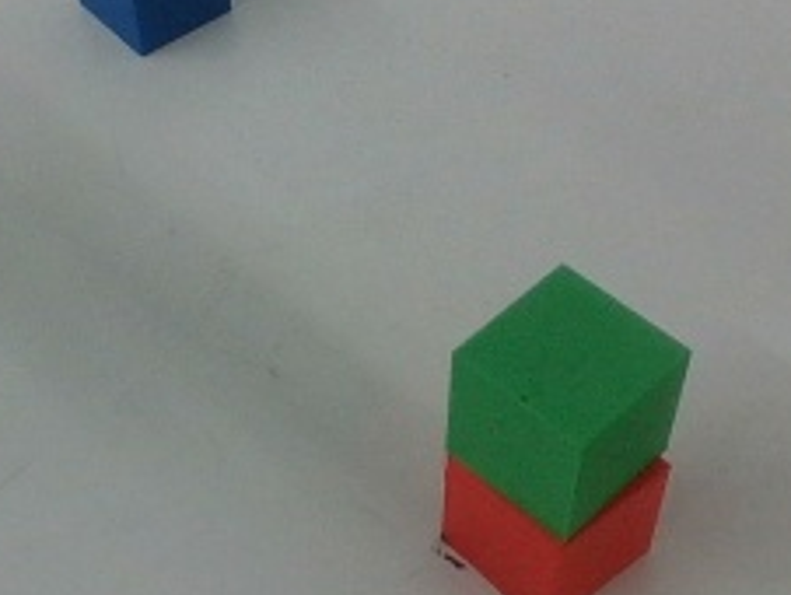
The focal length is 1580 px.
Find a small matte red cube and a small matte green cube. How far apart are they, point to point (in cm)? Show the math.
Small matte red cube: at (544, 572), depth ≈ 49.2 cm
Small matte green cube: at (568, 369), depth ≈ 44.7 cm
Difference in the image plane ≈ 6.3 cm
Depth difference = 49.2 - 44.7 = 4.5 cm
Straight-line distance = √(difference in the image plane² + depth difference²) = √(6.3² + 4.5²) = 7.7 cm
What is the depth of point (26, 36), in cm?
70.8
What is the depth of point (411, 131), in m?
0.661
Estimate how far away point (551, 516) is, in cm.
46.9
